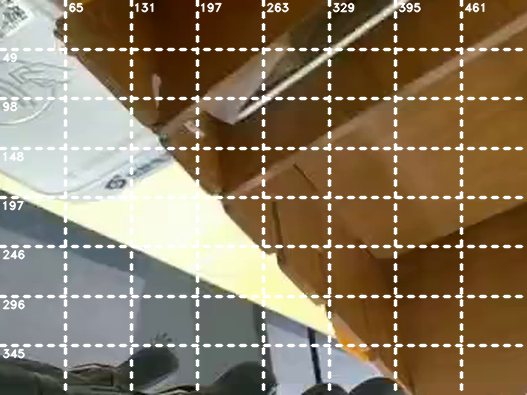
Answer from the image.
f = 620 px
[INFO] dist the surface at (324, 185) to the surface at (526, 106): 6.7 cm.
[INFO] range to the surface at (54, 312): 206.4 cm.
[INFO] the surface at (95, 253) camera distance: 176.7 cm.
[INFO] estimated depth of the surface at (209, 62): 14.9 cm.
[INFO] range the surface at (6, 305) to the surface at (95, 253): 45.0 cm.
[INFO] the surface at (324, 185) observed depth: 21.5 cm.
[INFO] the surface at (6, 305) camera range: 196.0 cm.
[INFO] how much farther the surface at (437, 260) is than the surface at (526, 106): 3.7 cm.
